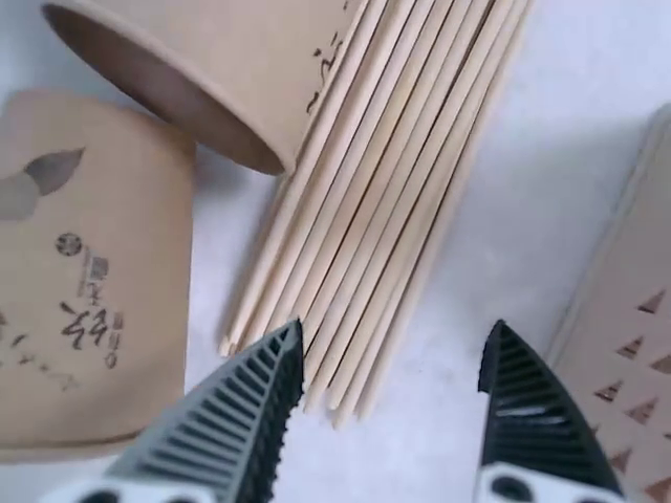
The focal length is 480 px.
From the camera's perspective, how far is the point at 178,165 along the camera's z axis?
0.423ft

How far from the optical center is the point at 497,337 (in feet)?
0.384

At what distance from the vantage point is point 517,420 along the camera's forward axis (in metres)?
0.091

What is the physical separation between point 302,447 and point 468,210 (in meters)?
0.104

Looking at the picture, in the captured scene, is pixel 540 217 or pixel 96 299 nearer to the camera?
pixel 96 299

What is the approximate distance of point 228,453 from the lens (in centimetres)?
8.6

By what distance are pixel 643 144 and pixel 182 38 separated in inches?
6.18

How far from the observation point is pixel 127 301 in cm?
10.8

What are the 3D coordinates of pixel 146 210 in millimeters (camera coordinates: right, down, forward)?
(-44, -9, 117)

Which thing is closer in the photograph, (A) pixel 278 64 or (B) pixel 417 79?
(A) pixel 278 64

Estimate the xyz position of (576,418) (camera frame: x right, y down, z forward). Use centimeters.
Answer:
(4.7, 3.2, 8.9)

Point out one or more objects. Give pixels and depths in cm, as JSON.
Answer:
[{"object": "wooden chopsticks", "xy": [388, 189], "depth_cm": 16.1}]

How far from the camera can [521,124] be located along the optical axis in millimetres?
163

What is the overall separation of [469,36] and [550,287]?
0.091m

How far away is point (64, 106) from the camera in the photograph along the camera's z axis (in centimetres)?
10.9

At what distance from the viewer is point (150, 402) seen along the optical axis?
0.109 metres

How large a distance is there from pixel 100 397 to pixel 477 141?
0.442 ft
